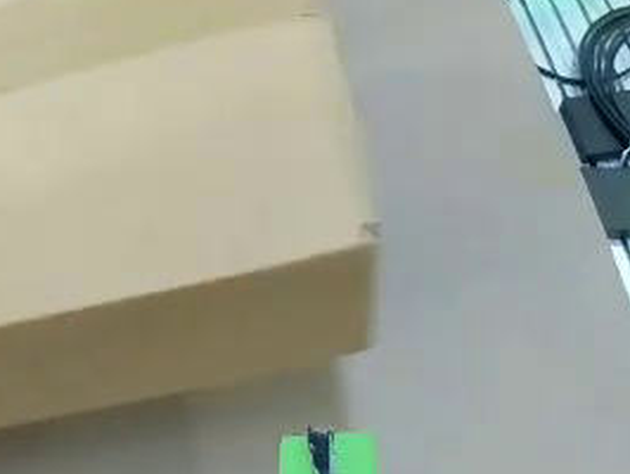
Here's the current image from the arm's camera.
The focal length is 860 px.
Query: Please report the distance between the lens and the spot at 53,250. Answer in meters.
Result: 0.279 meters
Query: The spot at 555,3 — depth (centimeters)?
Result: 80.0 centimeters
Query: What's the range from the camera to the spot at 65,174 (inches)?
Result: 11.5 inches
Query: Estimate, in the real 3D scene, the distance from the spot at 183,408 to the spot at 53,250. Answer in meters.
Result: 0.194 meters
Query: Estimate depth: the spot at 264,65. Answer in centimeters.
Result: 31.0 centimeters
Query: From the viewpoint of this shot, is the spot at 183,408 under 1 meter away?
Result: yes
